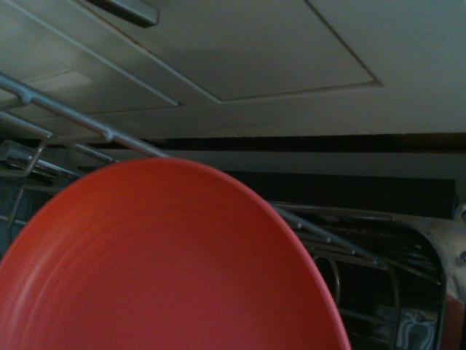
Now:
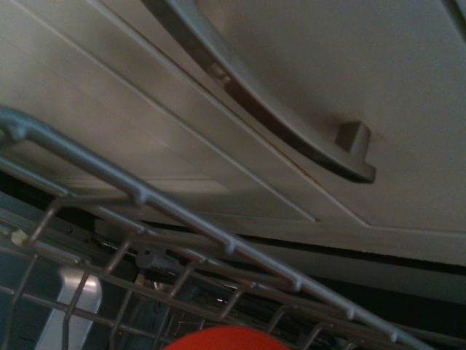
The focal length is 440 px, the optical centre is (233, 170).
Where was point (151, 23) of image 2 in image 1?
out of view
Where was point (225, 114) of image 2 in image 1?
out of view
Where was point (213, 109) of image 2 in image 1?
out of view
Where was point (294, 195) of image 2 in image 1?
[144, 75]
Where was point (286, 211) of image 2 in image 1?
[150, 98]
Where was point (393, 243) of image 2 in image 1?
[251, 120]
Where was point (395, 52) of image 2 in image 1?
out of view
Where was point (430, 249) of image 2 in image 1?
[279, 120]
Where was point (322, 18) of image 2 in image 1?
out of view
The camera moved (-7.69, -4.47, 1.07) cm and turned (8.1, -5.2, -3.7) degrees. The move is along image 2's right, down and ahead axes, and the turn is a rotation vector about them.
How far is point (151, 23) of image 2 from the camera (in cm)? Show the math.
Match in image 1: out of view, so can't triangulate
Depth by eye ≈ 19.8 cm
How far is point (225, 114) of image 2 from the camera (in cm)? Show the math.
Match in image 1: out of view, so can't triangulate
Depth by eye ≈ 24.4 cm
